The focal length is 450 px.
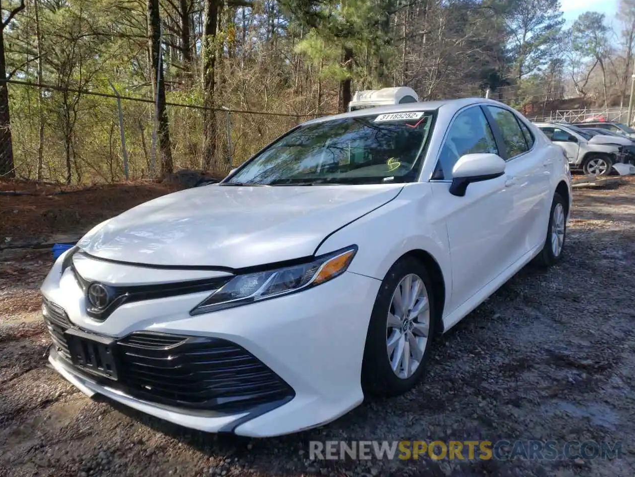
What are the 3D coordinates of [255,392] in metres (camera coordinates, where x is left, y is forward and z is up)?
(0.23, 1.71, -0.58)

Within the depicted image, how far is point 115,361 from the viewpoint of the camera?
180 centimetres

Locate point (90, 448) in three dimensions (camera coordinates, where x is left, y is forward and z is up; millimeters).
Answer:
(983, 1971, -908)

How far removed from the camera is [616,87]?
6267 centimetres

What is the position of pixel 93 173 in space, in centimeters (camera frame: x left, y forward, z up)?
(501, 1018, 145)

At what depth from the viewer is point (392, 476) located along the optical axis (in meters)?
1.76

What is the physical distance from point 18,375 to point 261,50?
12.5 metres

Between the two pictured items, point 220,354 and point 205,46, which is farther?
point 205,46

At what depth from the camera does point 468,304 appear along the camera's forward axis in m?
2.72

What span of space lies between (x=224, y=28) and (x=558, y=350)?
12318 mm

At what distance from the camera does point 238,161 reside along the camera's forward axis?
40.4 ft

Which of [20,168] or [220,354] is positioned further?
[20,168]

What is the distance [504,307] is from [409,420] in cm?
170

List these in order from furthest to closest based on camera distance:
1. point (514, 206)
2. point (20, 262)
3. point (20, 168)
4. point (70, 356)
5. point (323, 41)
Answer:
point (323, 41) → point (20, 168) → point (20, 262) → point (514, 206) → point (70, 356)

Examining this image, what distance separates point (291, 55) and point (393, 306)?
15290 mm

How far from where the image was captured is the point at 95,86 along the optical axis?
36.9ft

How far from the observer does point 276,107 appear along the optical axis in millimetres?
13556

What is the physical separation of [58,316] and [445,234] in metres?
1.93

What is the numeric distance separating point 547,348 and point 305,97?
45.1ft

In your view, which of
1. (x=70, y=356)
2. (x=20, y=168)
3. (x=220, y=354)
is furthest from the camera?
(x=20, y=168)

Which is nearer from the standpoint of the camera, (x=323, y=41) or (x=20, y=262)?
(x=20, y=262)

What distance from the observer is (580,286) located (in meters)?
3.85

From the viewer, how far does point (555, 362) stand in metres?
2.61
